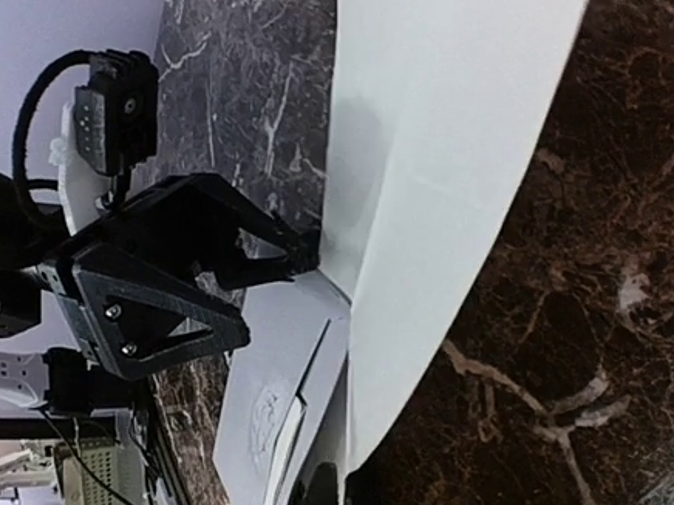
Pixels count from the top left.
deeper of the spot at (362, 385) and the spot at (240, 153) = the spot at (240, 153)
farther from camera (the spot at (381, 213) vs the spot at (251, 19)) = the spot at (251, 19)
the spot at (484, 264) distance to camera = 6.6 inches
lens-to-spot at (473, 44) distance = 6.7 inches
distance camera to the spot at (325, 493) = 3.3 inches
